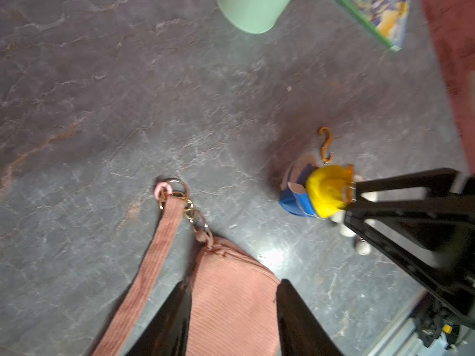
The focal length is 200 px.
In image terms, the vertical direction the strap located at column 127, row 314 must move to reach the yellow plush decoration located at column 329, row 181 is up.
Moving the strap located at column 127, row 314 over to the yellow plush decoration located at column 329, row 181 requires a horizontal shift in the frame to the right.
